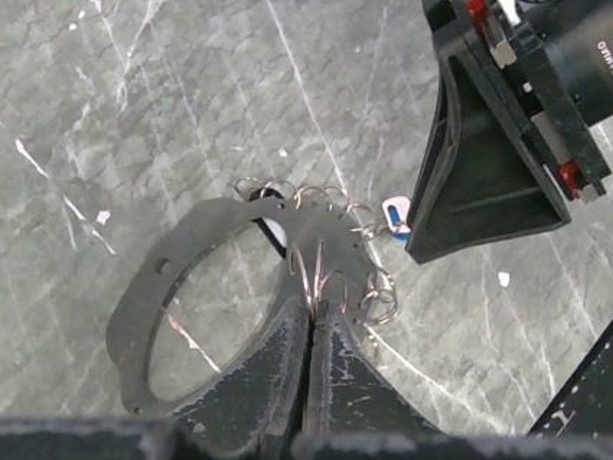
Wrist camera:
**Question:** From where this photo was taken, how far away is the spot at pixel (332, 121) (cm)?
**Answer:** 39.9 cm

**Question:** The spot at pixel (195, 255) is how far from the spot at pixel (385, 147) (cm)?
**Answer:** 14.3 cm

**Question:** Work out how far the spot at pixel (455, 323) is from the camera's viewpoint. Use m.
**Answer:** 0.372 m

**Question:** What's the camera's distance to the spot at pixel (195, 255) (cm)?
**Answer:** 34.7 cm

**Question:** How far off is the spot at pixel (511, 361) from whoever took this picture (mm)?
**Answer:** 373 mm

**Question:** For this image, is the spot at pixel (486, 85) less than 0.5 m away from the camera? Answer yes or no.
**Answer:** Yes

